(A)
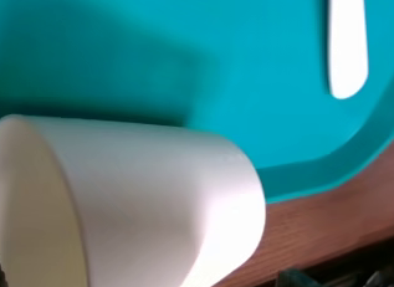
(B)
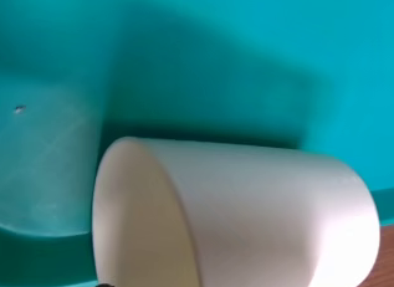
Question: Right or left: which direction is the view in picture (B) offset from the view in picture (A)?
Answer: Left.

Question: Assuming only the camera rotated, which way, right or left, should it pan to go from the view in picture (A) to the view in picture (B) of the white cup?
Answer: Left.

